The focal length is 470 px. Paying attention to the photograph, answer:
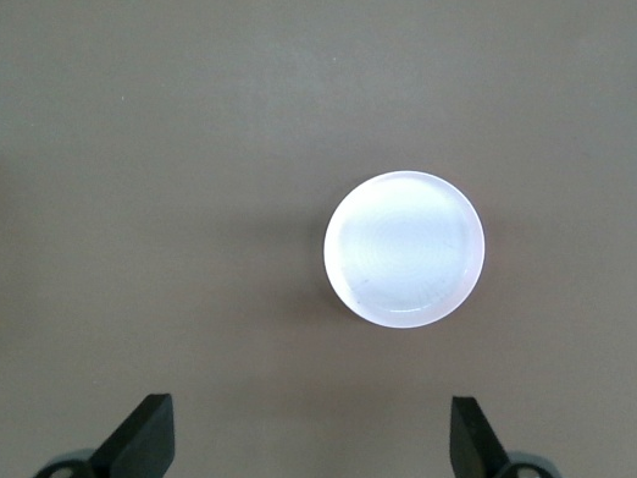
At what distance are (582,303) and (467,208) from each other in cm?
19.5

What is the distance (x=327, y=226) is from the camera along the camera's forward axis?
1.832 ft

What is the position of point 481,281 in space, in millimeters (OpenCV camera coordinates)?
(197, 52, 561)

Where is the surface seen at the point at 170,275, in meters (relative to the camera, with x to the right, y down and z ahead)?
(-0.177, 0.044, 0.580)

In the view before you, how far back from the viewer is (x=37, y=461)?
0.64 m

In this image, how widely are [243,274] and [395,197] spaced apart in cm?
20.3

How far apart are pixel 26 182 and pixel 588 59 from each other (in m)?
0.66

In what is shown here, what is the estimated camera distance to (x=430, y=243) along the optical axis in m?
0.55

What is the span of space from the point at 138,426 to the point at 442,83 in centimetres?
48.7

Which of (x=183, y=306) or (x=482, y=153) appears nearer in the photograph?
(x=482, y=153)

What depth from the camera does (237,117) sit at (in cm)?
54.0

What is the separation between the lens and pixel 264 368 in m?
0.60

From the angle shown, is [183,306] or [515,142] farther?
[183,306]

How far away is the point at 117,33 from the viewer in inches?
20.84

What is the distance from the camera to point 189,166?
553 millimetres

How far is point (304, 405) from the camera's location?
60.4cm

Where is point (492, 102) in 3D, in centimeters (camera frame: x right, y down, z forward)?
(19.7, -15.5, 52.1)

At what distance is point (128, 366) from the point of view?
60.6 centimetres

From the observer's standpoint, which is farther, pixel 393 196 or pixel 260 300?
pixel 260 300

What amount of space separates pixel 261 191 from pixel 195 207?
3.15 inches

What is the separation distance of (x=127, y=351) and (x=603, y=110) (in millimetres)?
637
